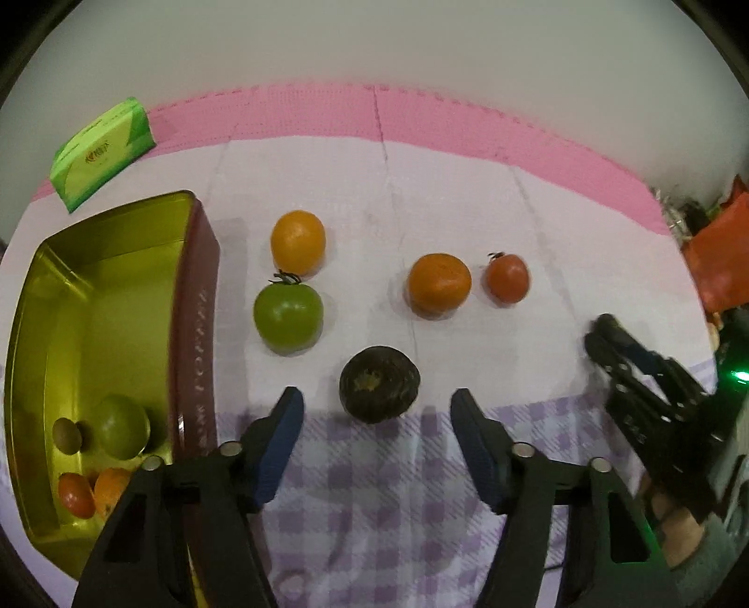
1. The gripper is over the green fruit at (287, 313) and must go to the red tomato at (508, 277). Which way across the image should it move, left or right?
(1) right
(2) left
(1)
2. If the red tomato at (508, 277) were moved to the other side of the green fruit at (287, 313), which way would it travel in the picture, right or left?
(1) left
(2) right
(1)
